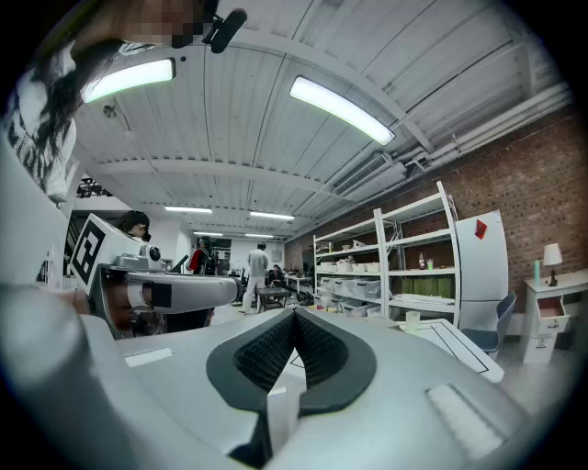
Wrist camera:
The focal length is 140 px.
1. What's the difference between how far the spot at (215,233) is and how far the spot at (325,299) is from the camera? A rough figure will do. Spell it out.
two hundred thirty centimetres
2. Estimate the true distance between the spot at (331,218) and the spot at (295,304). A rough figure will do. Spell it out.
two hundred sixty-eight centimetres
3. What's the distance to the spot at (338,141) from the camera position? A rough figure will do. Spell it out.
one hundred seventy-one centimetres
